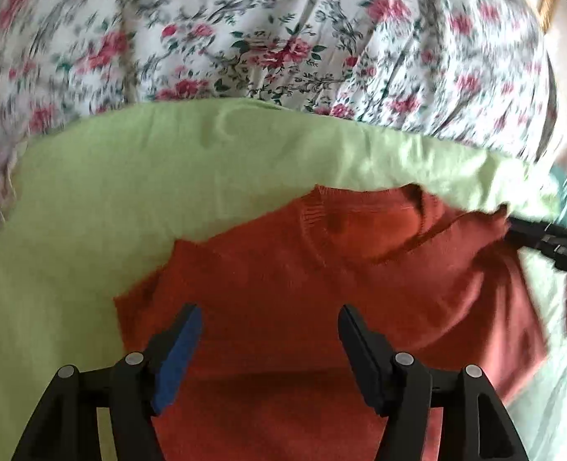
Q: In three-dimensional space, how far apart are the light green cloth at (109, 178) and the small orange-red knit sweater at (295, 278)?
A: I'd say 7.3 in.
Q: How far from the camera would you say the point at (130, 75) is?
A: The point at (130, 75) sits about 7.9 in away.
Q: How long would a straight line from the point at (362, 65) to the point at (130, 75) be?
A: I get 10.2 in.
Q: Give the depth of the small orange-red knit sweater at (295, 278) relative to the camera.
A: It's about 7.1 in away.
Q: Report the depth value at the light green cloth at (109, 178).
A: I'd estimate 7.5 in.
